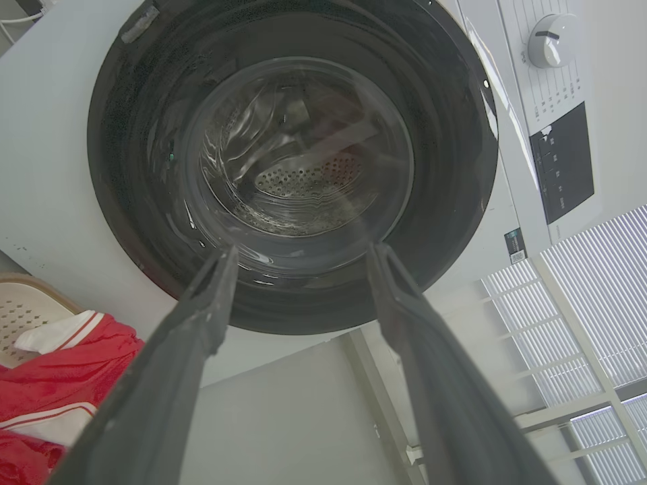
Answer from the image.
Is the spot at pixel 289,329 nearer to the camera than the spot at pixel 554,126, or the other way round? Tell me briefly.
=> The spot at pixel 554,126 is closer to the camera.
distance the spot at pixel 15,327 and the spot at pixel 21,333
(Unit: mm) Tell me briefly.
=> I'd say 11 millimetres.
In terms of distance to the camera, which is greater: the spot at pixel 331,374 or the spot at pixel 414,21? Tell me briefly.
=> Probably the spot at pixel 331,374.
distance from camera to the spot at pixel 21,333? (Unit: mm) Tell me briefly.
=> The camera is 430 millimetres from the spot at pixel 21,333.
How far back from the lens is the spot at pixel 15,327? (Unit: mm) Tell me briefly.
=> Looks like 426 millimetres.
i need the depth for the spot at pixel 309,303
(Unit: mm) Tell me briefly.
=> Roughly 524 millimetres from the viewpoint.
How much is the distance from the spot at pixel 289,329 to the spot at pixel 554,126? (Unit: mm) Tell me briefly.
=> ~470 millimetres
